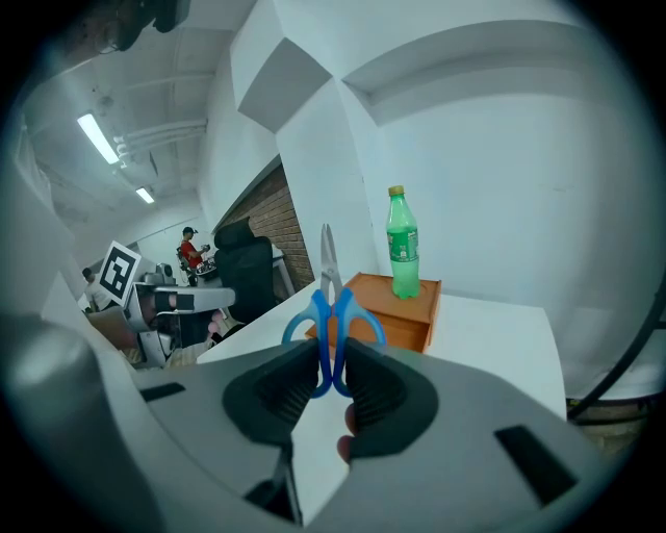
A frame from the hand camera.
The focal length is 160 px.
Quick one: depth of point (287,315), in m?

0.495

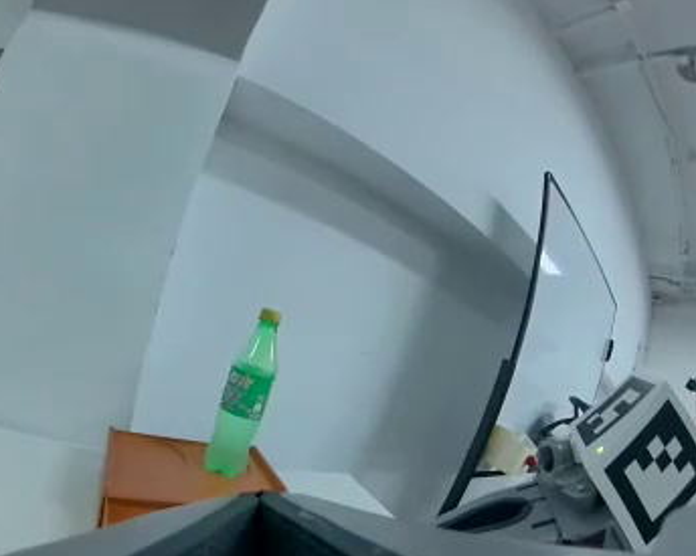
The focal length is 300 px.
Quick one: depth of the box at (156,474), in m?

0.262

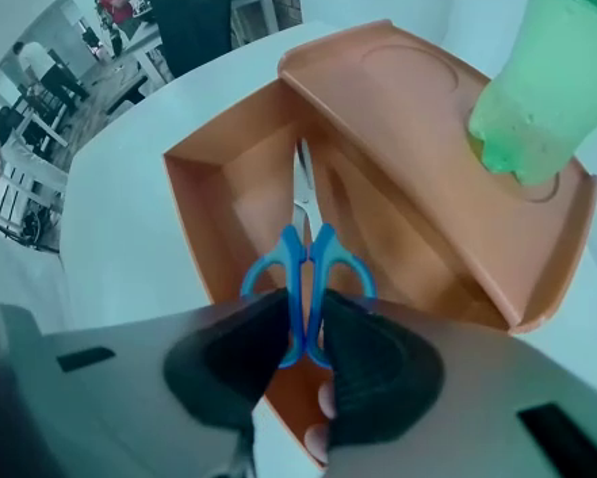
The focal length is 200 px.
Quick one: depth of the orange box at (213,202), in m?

0.182

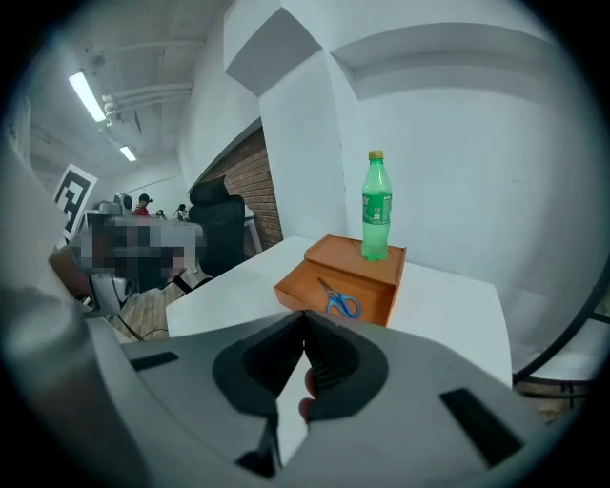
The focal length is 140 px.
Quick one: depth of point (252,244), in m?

1.482

